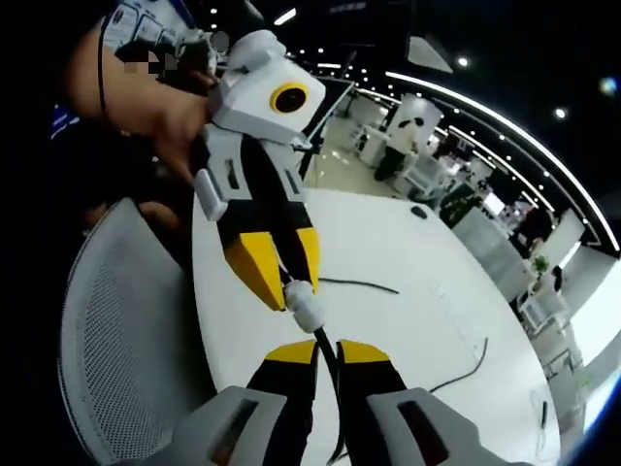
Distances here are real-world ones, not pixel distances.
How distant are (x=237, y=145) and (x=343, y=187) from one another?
2.757 meters

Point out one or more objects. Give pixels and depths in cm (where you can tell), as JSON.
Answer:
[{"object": "mesh chair", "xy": [117, 321]}, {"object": "cable", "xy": [329, 352]}, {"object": "gland", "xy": [303, 304], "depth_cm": 11.9}]

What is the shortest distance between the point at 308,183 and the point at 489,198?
297.2 centimetres

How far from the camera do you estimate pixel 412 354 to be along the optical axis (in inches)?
13.58

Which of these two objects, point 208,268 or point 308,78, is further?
point 208,268

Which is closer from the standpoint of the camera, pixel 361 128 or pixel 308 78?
pixel 308 78

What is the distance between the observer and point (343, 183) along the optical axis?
285.9cm

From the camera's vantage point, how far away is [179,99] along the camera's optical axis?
0.121 metres

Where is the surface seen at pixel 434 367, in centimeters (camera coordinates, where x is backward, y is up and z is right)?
(-33.2, -27.5, 25.0)

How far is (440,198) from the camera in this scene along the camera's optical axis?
2745 mm

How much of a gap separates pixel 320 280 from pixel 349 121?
5.641m

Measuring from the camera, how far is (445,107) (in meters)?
3.952

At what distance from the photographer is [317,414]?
21.7 centimetres

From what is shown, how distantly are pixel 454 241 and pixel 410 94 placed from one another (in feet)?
18.512

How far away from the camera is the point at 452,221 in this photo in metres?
2.169

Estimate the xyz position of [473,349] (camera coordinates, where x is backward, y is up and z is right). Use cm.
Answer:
(-40.0, -31.1, 43.8)

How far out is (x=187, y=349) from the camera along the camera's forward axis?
0.224 metres

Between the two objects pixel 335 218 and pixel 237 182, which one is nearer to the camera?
pixel 237 182
